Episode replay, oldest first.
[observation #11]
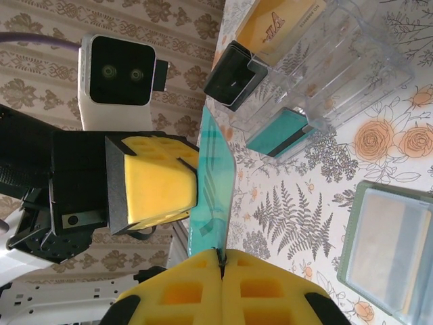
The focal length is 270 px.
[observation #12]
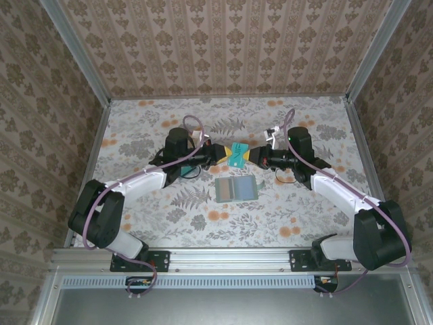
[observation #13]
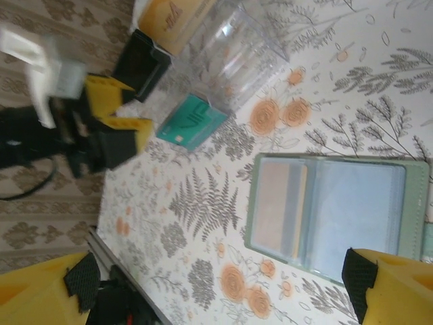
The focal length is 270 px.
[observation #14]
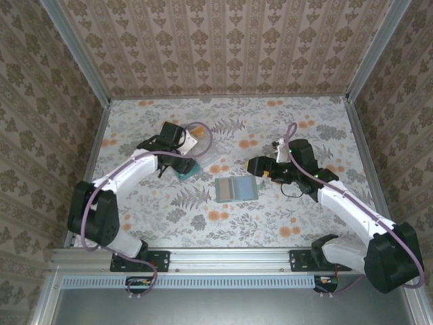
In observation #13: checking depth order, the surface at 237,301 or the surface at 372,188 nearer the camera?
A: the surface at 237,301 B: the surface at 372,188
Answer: B
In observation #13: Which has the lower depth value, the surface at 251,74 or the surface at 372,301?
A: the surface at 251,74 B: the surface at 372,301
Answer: B
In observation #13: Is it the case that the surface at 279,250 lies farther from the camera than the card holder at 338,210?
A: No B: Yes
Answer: B
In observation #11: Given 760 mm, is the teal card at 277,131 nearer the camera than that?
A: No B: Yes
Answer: B
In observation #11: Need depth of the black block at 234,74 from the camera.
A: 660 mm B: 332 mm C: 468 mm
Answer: B
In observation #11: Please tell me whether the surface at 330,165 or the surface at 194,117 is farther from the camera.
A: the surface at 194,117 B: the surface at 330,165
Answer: A
